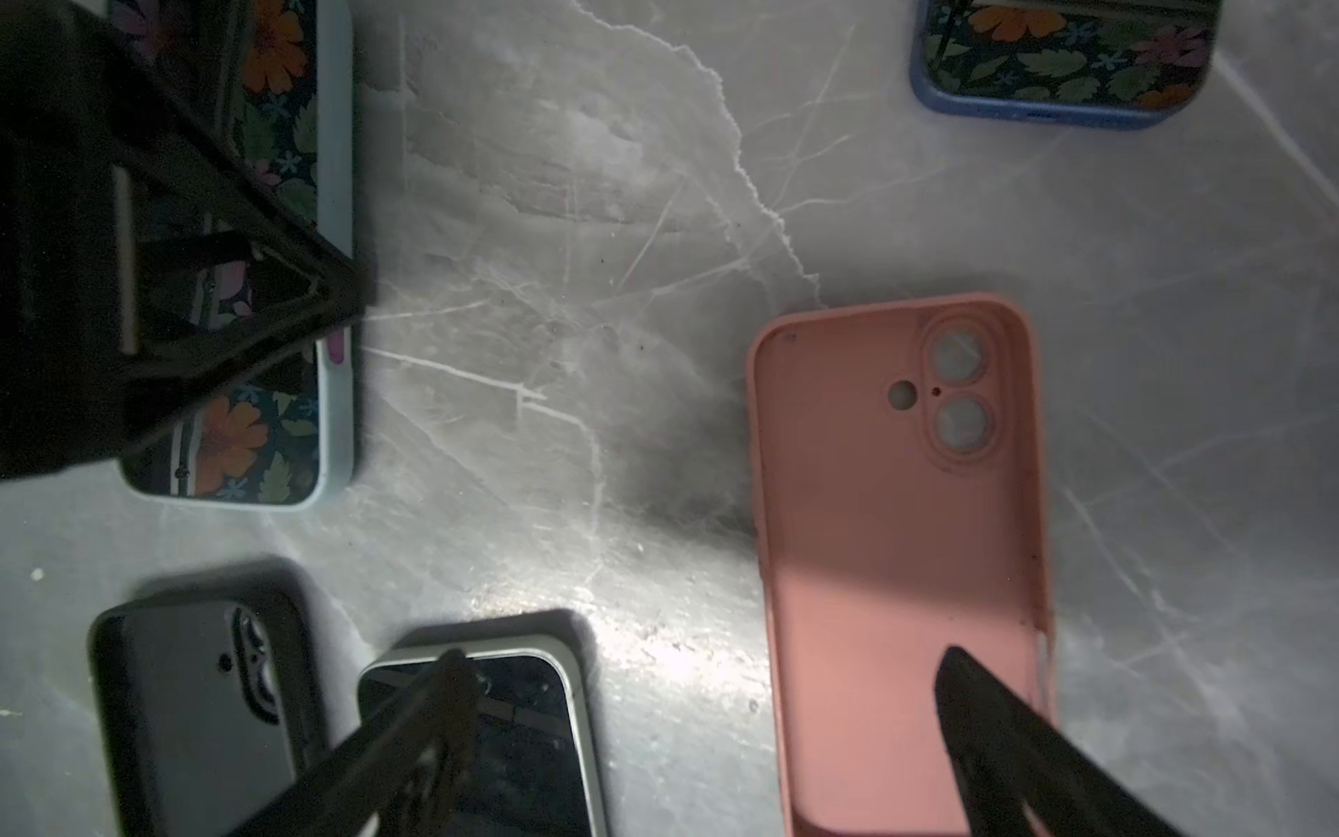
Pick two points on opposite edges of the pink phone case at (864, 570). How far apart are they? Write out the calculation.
Real span ~ 7.5 cm
Edge pixels: (763, 577), (1045, 559)
Apparent span = sqrt((1045 - 763)**2 + (577 - 559)**2) = 283 px
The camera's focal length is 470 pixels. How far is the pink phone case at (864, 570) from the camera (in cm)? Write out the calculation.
Depth = focal length * real span / apparent span = 470 * 7.5 / 283 = 12.5 cm
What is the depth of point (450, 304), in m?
0.15
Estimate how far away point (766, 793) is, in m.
0.14
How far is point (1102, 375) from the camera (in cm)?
12.8
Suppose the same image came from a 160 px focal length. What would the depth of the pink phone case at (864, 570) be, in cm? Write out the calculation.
Depth = focal length * real span / apparent span = 160 * 7.5 / 283 = 4.2 cm
